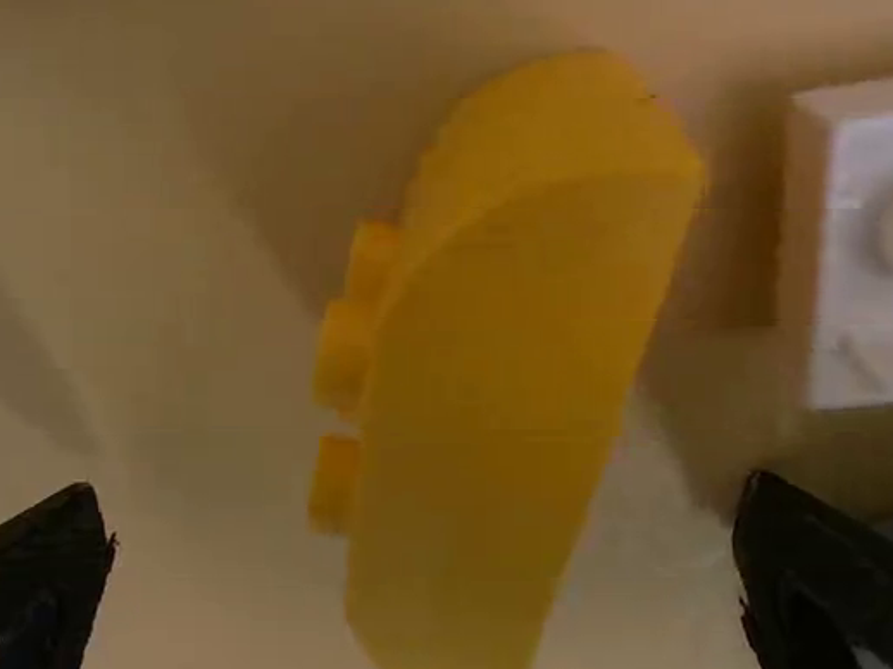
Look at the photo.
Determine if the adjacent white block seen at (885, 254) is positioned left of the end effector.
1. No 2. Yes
1. No
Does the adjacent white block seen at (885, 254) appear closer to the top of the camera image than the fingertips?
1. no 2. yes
2. yes
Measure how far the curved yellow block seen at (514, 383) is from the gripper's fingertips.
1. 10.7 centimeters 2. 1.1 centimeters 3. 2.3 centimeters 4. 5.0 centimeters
4. 5.0 centimeters
